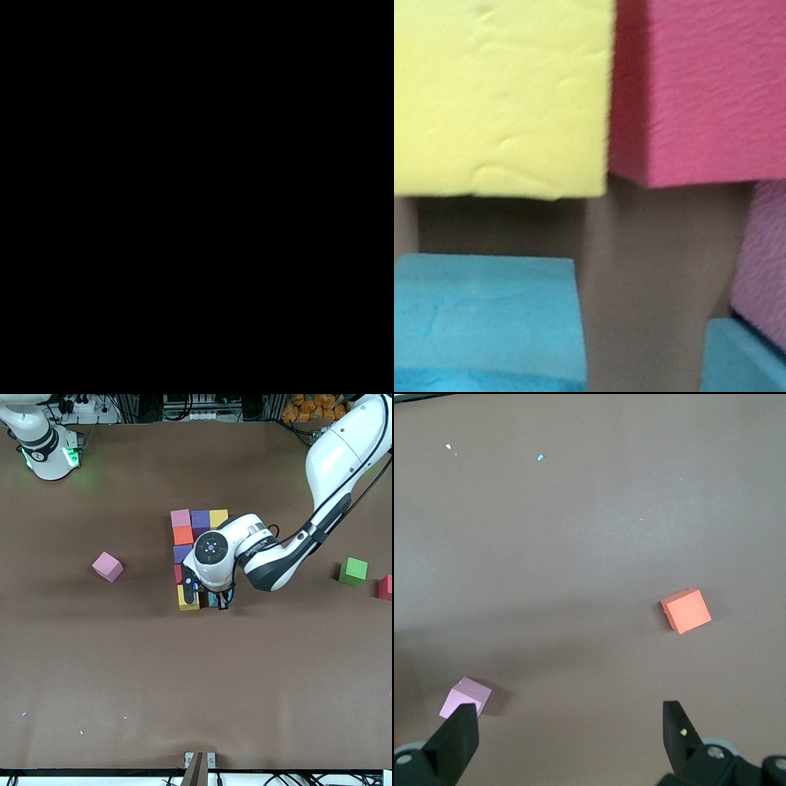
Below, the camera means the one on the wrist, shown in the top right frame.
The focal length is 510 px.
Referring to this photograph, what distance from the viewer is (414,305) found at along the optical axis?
13.8 centimetres

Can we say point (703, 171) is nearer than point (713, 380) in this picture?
Yes

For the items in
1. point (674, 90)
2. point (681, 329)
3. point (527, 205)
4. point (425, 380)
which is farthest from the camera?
point (681, 329)

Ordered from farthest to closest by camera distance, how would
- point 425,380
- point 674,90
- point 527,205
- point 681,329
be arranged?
point 681,329 → point 527,205 → point 674,90 → point 425,380

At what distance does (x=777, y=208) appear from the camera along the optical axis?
0.630ft

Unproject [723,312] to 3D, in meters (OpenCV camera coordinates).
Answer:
(0.054, 0.048, 0.216)

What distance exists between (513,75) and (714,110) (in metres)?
0.051

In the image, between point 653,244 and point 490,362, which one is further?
point 653,244

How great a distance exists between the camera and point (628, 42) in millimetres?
145

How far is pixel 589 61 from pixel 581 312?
0.109m

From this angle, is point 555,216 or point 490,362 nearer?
point 490,362

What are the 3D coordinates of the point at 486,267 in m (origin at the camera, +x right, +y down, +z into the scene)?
(-0.034, 0.024, 0.165)

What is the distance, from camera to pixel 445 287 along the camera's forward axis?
0.150 meters

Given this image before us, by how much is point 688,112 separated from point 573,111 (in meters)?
0.029

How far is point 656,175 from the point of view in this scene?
13.7 centimetres

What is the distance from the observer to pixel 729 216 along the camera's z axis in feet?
0.686

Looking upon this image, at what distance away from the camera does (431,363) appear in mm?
114

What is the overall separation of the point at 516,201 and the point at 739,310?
97 mm

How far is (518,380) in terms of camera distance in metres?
0.117

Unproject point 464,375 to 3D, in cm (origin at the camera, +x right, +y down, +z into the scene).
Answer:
(-2.9, 4.2, 11.5)

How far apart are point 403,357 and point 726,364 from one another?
0.427ft

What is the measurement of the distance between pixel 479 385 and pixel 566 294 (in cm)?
4.6

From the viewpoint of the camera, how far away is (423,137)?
0.124 meters
